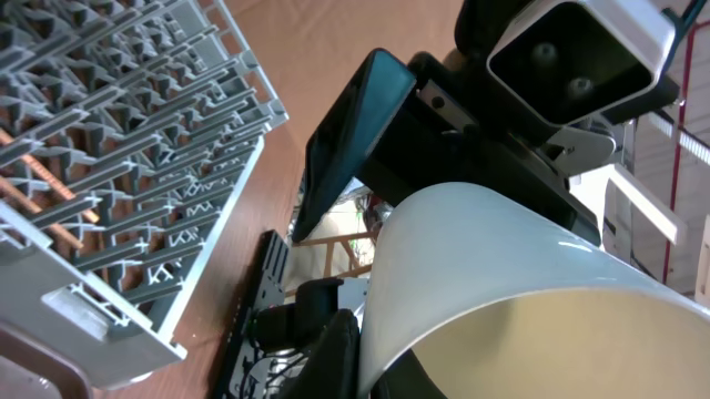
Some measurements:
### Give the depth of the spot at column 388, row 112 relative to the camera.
12.9 centimetres

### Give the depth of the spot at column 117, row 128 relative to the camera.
40.4 centimetres

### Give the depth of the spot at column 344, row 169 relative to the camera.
12.2 centimetres

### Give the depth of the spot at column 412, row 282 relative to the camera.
7.8 centimetres

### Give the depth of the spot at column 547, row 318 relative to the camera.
11.6 centimetres

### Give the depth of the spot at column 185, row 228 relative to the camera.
43.5 centimetres

